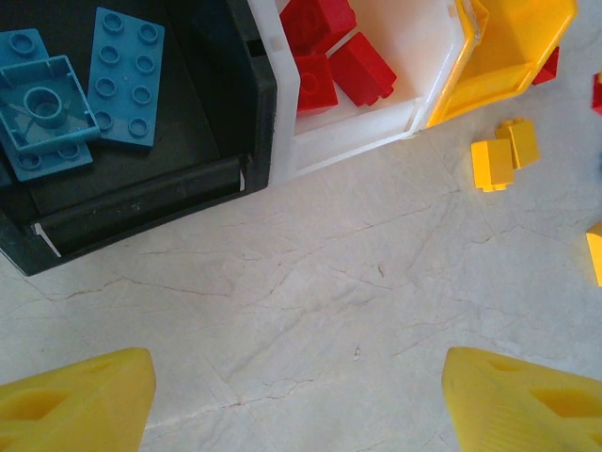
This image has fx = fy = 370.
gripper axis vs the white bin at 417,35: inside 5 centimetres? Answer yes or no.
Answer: No.
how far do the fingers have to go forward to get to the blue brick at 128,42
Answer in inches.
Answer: 5 inches.
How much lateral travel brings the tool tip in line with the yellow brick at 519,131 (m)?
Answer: 0.20 metres to the right.
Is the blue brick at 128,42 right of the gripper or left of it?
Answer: Left.
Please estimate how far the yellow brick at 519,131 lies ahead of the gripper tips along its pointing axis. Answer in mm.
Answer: 257 millimetres.
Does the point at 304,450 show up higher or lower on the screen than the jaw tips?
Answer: Lower.
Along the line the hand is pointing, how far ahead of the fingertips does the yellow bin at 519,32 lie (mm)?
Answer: 248 millimetres.
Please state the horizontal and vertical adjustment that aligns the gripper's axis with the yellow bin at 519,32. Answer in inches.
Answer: 7 inches to the right and 3 inches up.
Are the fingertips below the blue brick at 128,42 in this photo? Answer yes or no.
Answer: Yes.
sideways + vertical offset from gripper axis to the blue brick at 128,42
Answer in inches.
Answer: 3 inches to the left and 3 inches up.
